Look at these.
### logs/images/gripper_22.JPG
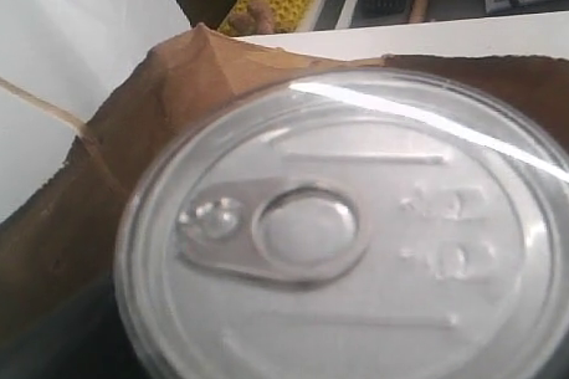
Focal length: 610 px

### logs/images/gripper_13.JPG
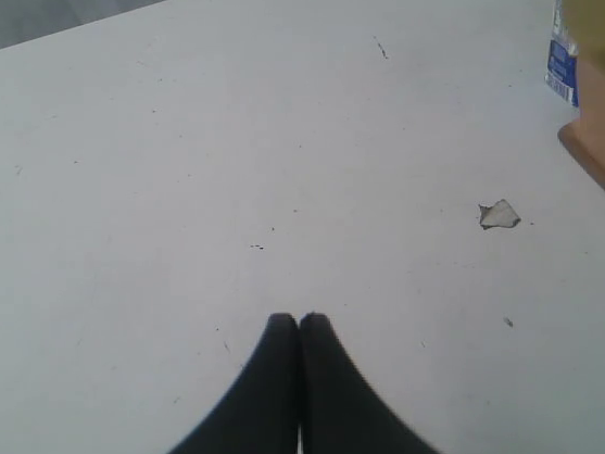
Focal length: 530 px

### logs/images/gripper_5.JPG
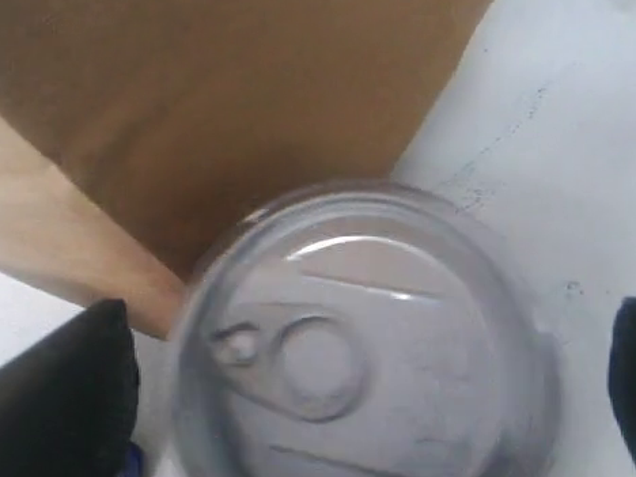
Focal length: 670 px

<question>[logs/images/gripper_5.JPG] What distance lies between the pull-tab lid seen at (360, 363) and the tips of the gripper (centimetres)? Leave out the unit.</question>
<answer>0.6</answer>
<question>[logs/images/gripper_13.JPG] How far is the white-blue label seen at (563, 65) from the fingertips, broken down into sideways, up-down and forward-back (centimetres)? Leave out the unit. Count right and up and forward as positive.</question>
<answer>[16.8, 3.9, 24.5]</answer>
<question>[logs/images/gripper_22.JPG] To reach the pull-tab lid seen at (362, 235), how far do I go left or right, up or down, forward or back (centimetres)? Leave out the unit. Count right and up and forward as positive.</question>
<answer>[0.0, 2.6, -2.3]</answer>
